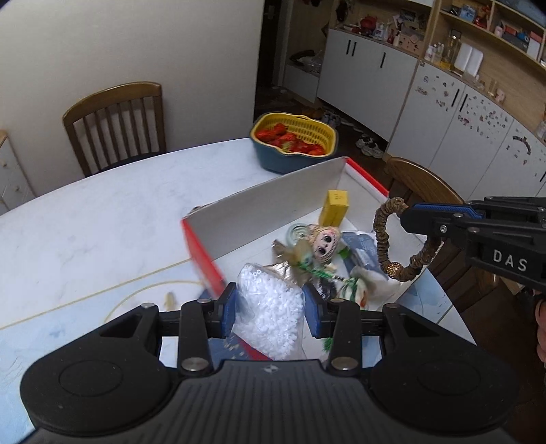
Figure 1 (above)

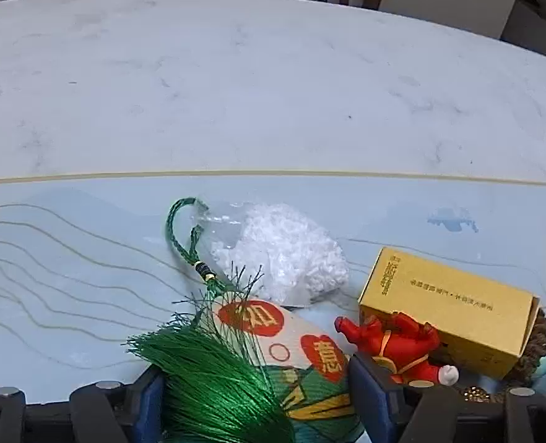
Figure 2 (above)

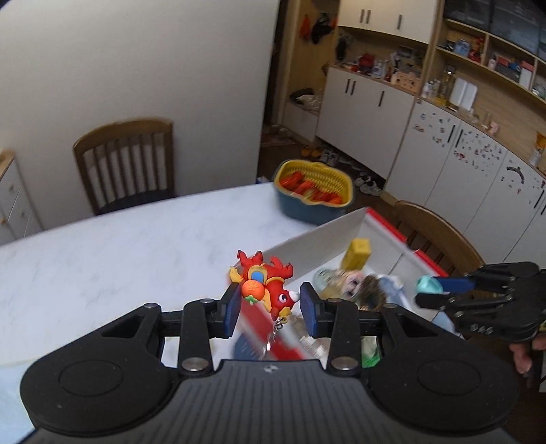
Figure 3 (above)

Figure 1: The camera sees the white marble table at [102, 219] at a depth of 40.2 cm.
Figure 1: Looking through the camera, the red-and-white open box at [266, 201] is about 35.8 cm away.
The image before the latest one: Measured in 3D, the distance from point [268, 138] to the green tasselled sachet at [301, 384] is 19.7 cm.
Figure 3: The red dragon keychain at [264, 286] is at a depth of 15.8 cm.
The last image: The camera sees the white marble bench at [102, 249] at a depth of 42.2 cm.
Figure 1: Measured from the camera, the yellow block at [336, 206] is 38.0 cm away.
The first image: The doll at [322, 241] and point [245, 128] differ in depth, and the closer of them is the doll at [322, 241].
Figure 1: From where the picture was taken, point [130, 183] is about 46.7 cm away.
